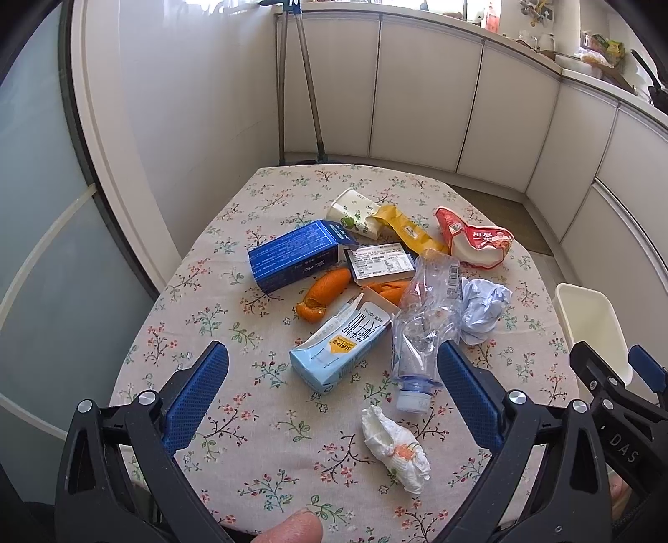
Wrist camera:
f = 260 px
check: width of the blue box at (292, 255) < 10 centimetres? yes
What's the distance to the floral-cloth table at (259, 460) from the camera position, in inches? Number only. 7.5
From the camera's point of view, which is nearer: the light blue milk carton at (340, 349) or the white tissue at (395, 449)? white tissue
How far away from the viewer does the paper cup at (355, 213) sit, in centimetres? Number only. 39.6
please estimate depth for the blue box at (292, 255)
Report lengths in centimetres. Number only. 31.2
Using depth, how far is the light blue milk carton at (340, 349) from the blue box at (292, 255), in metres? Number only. 0.130
